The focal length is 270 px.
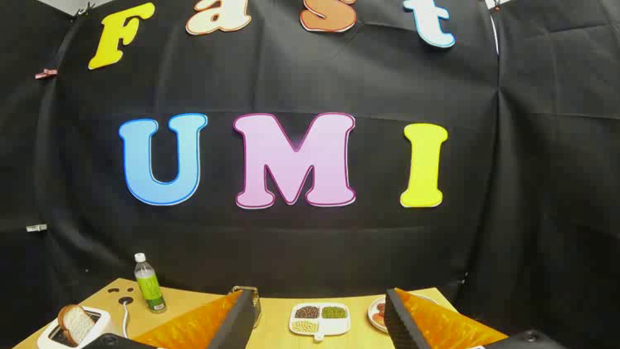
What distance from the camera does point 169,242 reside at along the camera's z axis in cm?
80.8

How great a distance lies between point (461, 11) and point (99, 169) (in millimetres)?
1602

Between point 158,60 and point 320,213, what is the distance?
836 mm

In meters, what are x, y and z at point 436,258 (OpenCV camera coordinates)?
(0.445, 0.341, 0.849)

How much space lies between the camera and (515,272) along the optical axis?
2.395ft

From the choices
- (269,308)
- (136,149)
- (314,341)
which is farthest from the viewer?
(136,149)

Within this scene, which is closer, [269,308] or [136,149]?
[269,308]

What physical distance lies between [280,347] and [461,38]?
129.5cm

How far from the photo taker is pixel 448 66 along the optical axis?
2.675ft

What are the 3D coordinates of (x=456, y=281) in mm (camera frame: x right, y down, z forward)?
(565, 472, 868)

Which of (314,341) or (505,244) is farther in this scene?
(505,244)

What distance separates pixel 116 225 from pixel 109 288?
28.1 centimetres

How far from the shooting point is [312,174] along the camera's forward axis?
0.806 m

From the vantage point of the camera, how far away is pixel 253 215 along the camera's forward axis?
0.808m

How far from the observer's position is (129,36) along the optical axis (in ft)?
2.532

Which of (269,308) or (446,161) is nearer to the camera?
(269,308)

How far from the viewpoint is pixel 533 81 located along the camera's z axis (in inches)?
27.79

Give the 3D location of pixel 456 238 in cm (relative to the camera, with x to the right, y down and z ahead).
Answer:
(52.2, 26.3, 85.2)

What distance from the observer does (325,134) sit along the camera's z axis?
79.9 centimetres

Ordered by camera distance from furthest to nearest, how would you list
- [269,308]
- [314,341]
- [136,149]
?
[136,149], [269,308], [314,341]

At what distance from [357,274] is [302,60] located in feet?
2.653

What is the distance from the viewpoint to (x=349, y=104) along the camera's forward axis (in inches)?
31.60

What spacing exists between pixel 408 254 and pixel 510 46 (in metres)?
1.054
